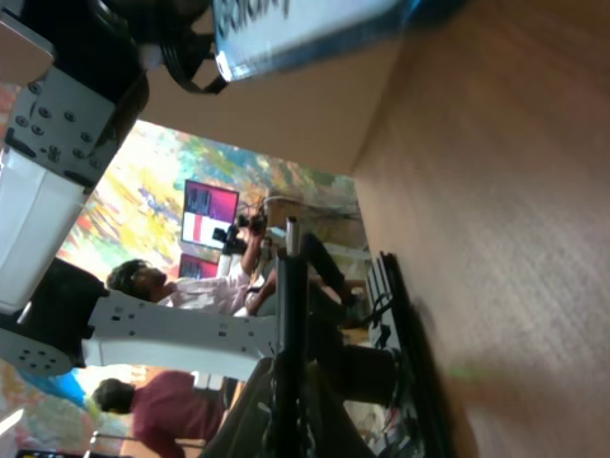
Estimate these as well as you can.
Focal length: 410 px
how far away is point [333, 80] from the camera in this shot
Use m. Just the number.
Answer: 0.811
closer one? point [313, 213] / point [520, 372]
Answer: point [520, 372]
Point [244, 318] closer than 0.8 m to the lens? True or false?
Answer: true
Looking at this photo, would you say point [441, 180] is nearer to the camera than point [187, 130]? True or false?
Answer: true
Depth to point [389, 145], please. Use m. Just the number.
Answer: 0.727
